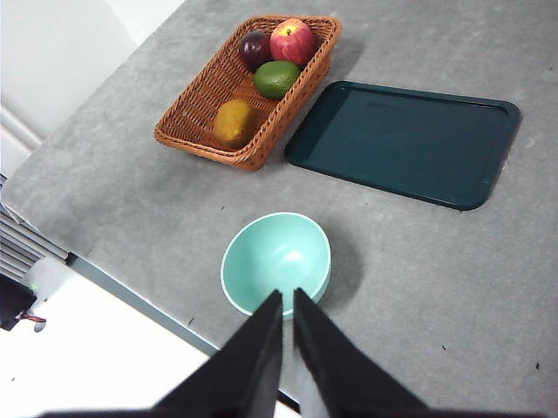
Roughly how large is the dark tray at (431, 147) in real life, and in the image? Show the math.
True span ≈ 26.6 cm
Edge pixels: (311, 111), (502, 160)
Span in pixels = √((502 − 311)² + (160 − 111)²) = 197 px
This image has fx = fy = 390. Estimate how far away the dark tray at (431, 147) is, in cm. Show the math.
Distance = focal length × true span ÷ span in pixels = 390 × 26.6 ÷ 197 = 52.7 cm
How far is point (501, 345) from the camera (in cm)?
34.7
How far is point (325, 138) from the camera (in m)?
0.547
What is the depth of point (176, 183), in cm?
59.8
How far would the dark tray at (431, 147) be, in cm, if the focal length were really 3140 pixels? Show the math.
Distance = focal length × true span ÷ span in pixels = 3140 × 26.6 ÷ 197 = 424.0 cm
